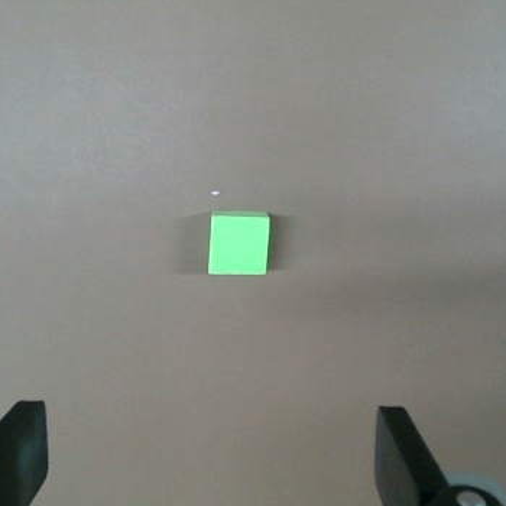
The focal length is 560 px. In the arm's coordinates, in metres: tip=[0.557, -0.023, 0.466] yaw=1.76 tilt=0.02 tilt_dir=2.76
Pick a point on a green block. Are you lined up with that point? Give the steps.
Green block: at (237, 232)
Spot straight below the gripper: (233, 255)
Error right in the image ~ 0.005 m
Error up in the image ~ 0.025 m
Image right, in the arm's axes = (cos(yaw), sin(yaw)) = (cos(1.76), sin(1.76)) = (-0.188, 0.982)
Image up, in the arm's axes = (-sin(yaw), cos(yaw)) = (-0.982, -0.188)
Move = error right * image right + error up * image up = 0.005 * (-0.188, 0.982) + 0.025 * (-0.982, -0.188) = (-0.025, 0.000) m
Target = tip + move = (0.557, -0.023) + (-0.025, 0.000) = (0.532, -0.023) m
Length of the move = sqrt((-0.025)**2 + 0.000**2) = 0.025 m
Lined up (within 0.02 m)? 0.025 >= 0.02, so no
